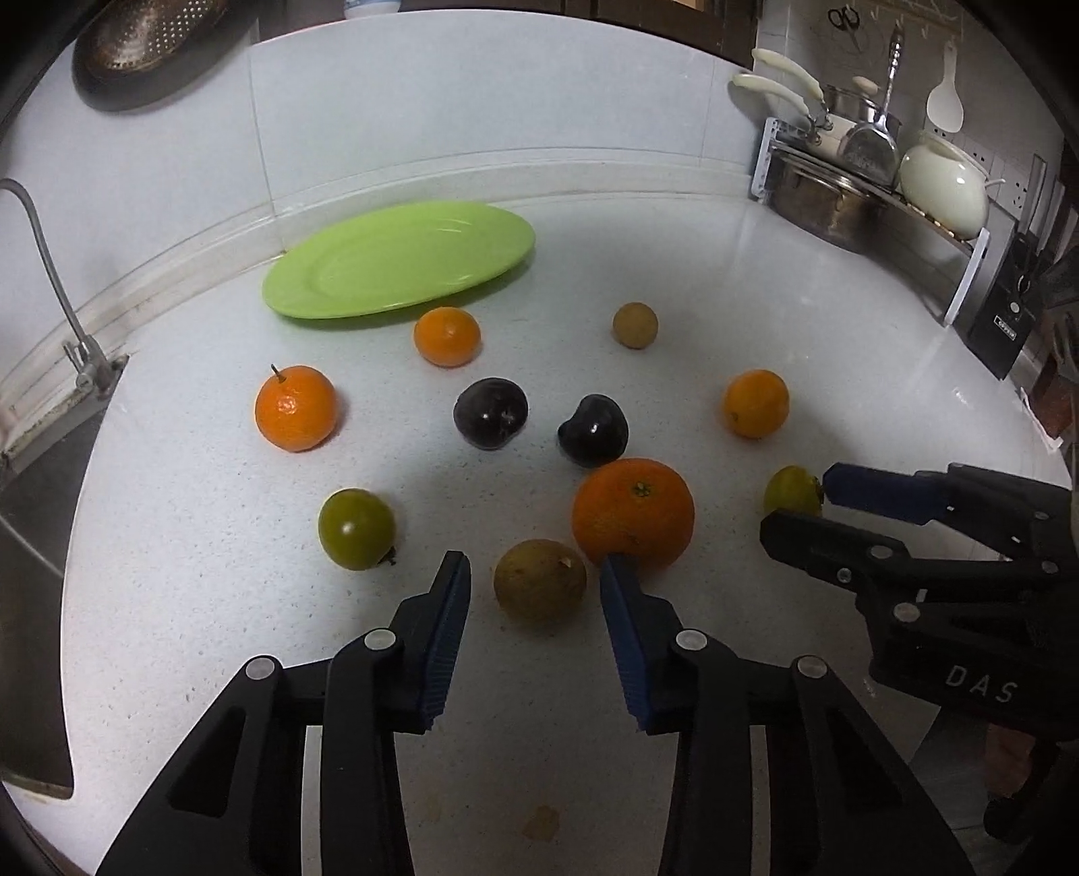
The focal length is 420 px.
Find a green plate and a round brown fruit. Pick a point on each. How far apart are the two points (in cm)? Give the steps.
Green plate: at (410, 253), depth ≈ 30.0 cm
Round brown fruit: at (541, 579), depth ≈ 11.4 cm
Difference in the image plane ≈ 22.7 cm
Depth difference = 30.0 − 11.4 = 18.6 cm
Total distance = √(difference in the image plane² + depth difference²) = √(22.7² + 18.6²) = 29.3 cm
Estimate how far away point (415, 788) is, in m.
0.092
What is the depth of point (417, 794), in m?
0.090
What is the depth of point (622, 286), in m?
0.275
